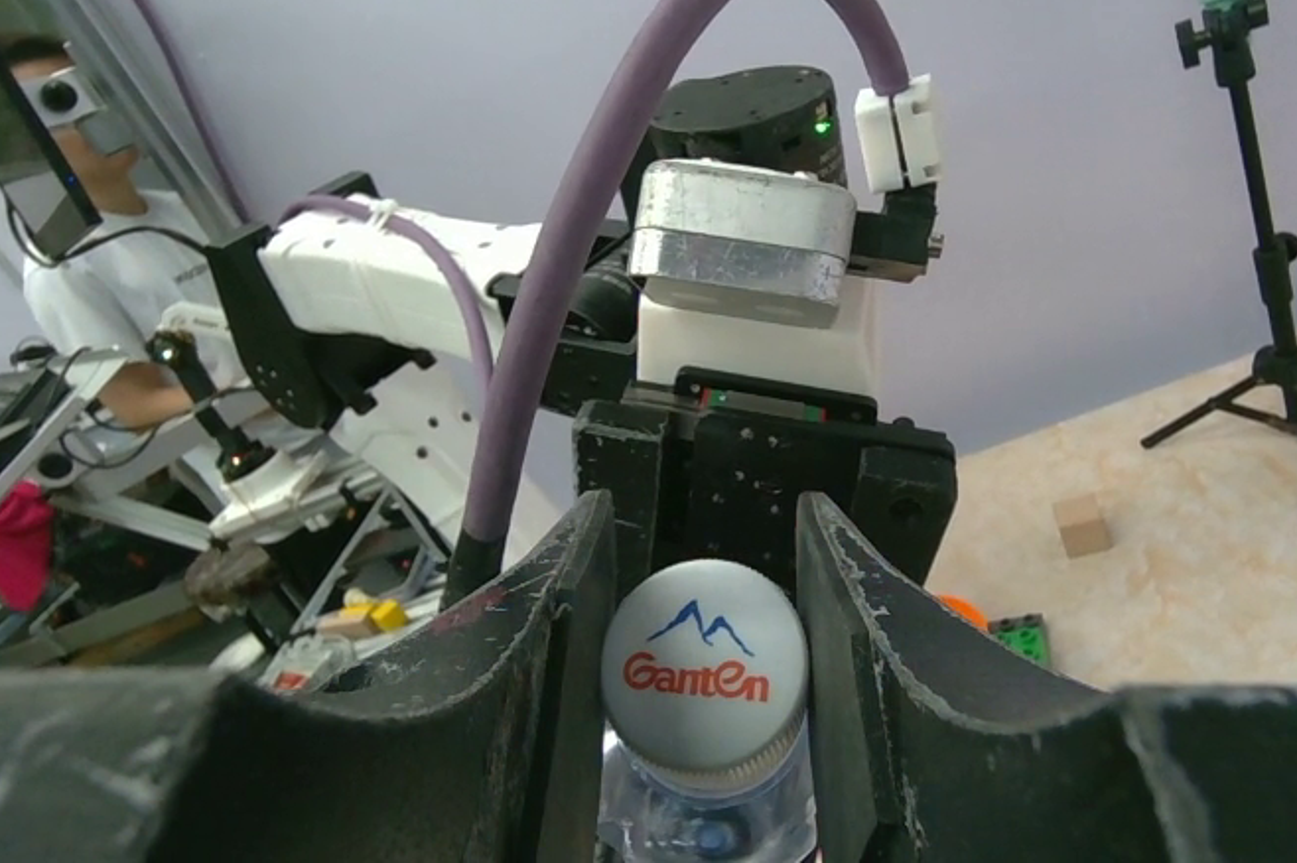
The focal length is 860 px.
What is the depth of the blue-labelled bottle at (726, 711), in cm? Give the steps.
True span ≈ 2.6 cm
Endpoints: (608, 711), (805, 711)
Span in the image = 805 - 608 = 197 px
Depth = focal length * true span / span in the image = 860 * 2.6 / 197 = 11.4 cm
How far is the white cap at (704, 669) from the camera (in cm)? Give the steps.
True span ≈ 3.0 cm
Endpoints: (704, 560), (704, 789)
Span in the image = 789 - 560 = 229 px
Depth = focal length * true span / span in the image = 860 * 3.0 / 229 = 11.3 cm
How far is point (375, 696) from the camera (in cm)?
6.6
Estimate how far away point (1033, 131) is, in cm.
70.3
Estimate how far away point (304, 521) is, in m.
1.344
